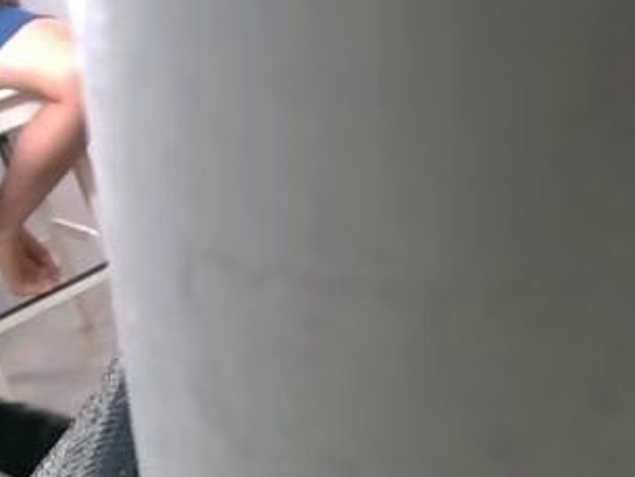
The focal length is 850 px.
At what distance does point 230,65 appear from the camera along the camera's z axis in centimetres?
4.6

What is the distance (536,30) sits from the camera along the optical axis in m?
0.041

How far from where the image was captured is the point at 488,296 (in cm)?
4.7

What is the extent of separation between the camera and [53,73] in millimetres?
1239

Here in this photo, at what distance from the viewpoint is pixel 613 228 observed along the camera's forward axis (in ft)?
0.150

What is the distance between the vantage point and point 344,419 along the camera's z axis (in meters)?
0.052

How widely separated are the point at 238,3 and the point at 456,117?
13 millimetres

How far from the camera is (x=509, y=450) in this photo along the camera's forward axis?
5.1 centimetres

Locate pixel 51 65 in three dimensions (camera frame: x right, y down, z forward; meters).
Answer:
(-0.395, -0.257, 1.239)

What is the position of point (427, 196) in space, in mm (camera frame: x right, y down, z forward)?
(6, -2, 45)

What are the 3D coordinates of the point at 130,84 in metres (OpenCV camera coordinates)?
(-0.011, -0.009, 0.051)

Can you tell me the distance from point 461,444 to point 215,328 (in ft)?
0.054

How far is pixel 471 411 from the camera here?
50 millimetres

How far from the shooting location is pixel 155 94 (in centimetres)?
4.9

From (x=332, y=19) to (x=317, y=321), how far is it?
18mm

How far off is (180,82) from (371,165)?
1.2cm

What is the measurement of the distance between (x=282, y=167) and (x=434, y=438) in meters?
0.019

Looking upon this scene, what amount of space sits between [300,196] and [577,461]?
24 mm
